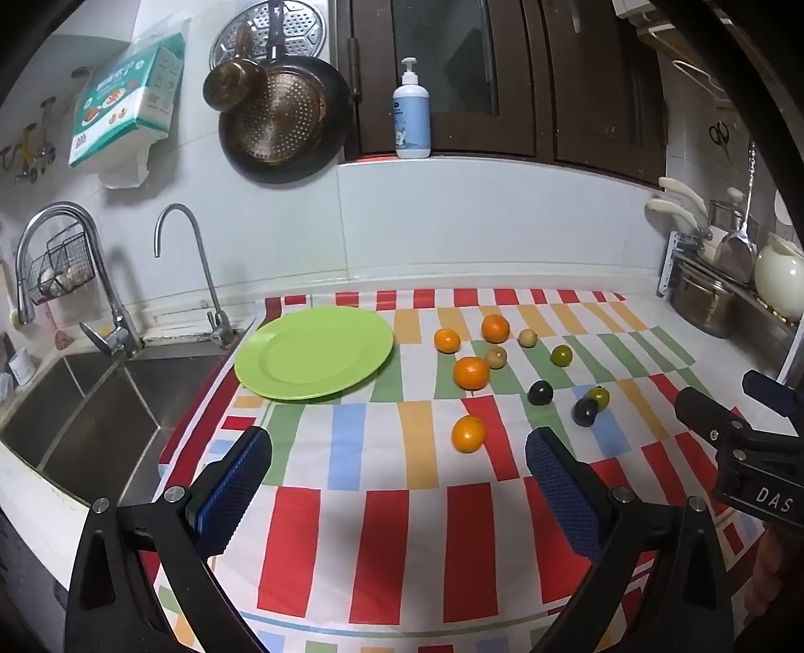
Say someone nudges the dark round fruit at (540, 395) straight away from the middle of the picture. Would it slide left or right? right
To move the dark round fruit at (540, 395) farther from the frame's centre, would a left or right pan of the camera help? left
Trimming the picture strip by strip from its bottom, does the dark round fruit at (540, 395) survive longer than the bottle at (411, 98)? no
